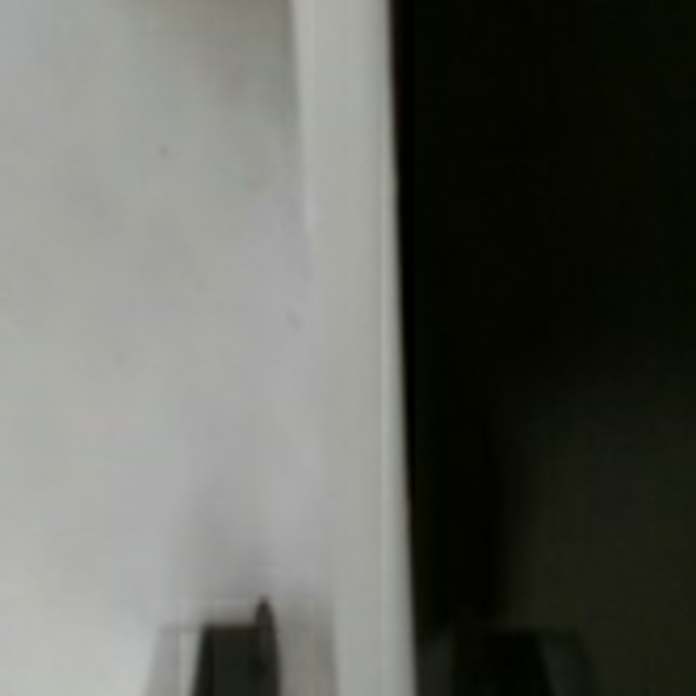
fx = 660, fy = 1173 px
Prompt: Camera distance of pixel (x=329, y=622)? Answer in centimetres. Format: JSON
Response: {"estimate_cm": 9.0}

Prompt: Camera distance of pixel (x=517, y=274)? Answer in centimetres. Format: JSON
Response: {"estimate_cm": 8.6}

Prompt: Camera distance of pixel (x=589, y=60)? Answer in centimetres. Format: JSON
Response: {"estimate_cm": 8.1}

